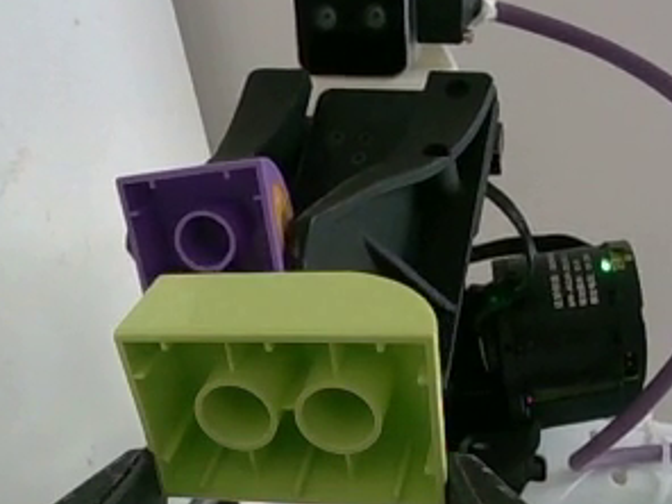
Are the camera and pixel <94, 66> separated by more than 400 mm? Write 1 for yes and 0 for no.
1
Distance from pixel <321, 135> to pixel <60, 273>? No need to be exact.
The distance is about 233 mm.
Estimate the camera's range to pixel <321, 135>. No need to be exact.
Somewhere near 302 mm.
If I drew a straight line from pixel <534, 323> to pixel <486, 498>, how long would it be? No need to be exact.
My estimate is 223 mm.
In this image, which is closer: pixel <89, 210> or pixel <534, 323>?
That would be pixel <534, 323>.
